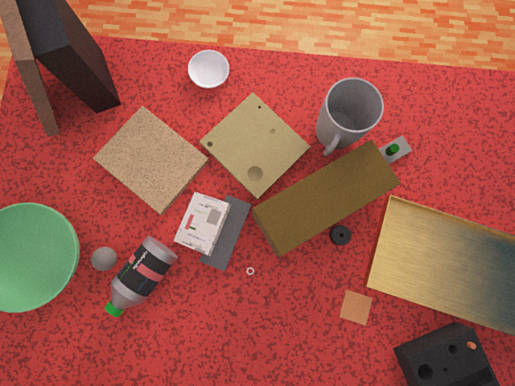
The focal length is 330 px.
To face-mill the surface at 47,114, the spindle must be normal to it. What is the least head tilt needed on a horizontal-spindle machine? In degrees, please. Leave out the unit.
0
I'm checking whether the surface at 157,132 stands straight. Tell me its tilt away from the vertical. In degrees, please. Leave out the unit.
90
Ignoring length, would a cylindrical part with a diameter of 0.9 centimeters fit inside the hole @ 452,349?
Yep
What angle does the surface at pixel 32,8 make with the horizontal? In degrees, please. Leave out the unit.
0
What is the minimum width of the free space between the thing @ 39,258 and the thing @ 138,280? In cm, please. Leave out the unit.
6.4
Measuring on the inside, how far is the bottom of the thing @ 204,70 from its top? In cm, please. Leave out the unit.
1.6
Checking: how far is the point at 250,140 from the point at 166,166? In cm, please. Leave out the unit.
17.0
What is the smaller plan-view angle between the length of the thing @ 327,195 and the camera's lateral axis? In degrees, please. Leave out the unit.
30
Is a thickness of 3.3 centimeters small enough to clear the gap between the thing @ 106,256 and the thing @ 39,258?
Nope
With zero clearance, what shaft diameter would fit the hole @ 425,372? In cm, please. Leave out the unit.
2.5
